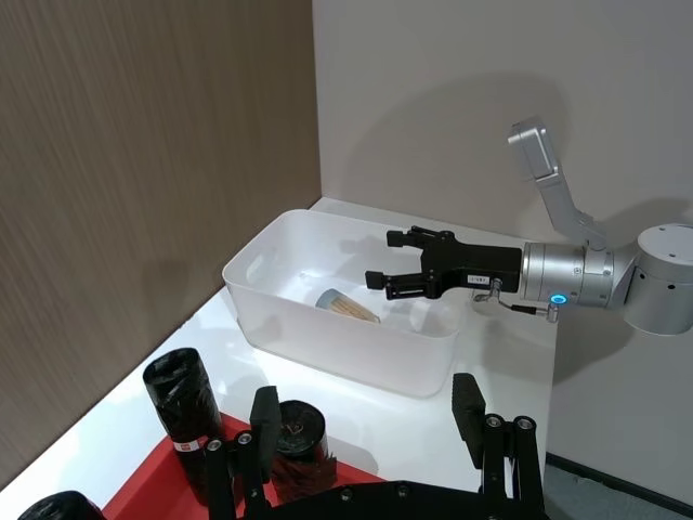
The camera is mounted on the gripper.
> the depth at pixel [393, 51]? In centimetres, please. Just the number.
72.5
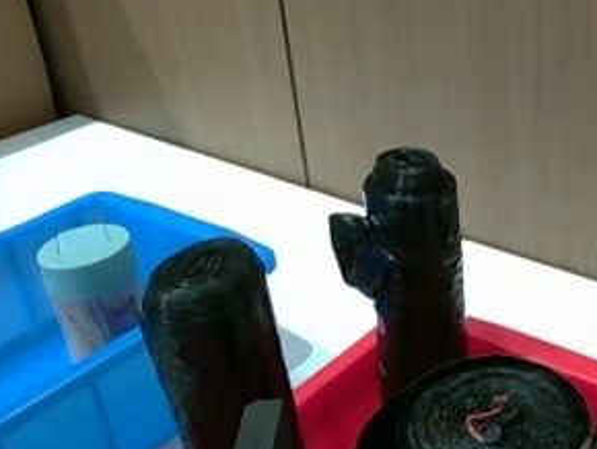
> the depth at pixel [153, 417]? In centimetres, please. Just the number.
43.9
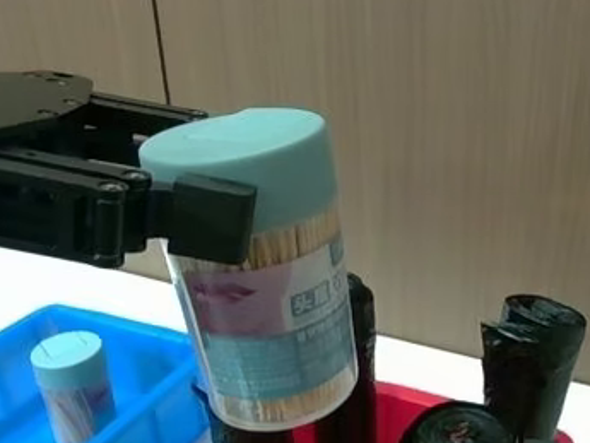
> the depth at pixel [185, 29]? In centimetres, please. Just the number.
65.9
